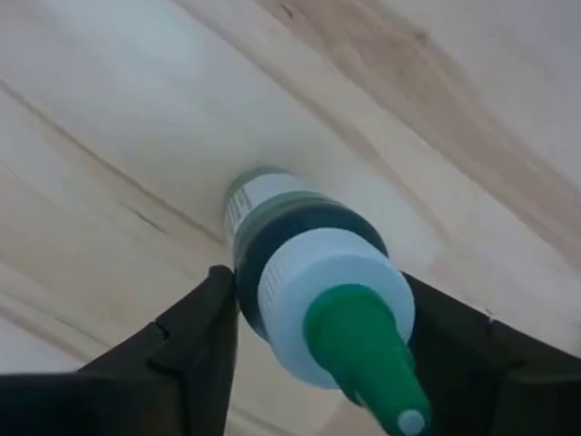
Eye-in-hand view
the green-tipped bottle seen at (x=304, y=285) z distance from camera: 7.4 centimetres
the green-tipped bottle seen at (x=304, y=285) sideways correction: left by 0.4 centimetres
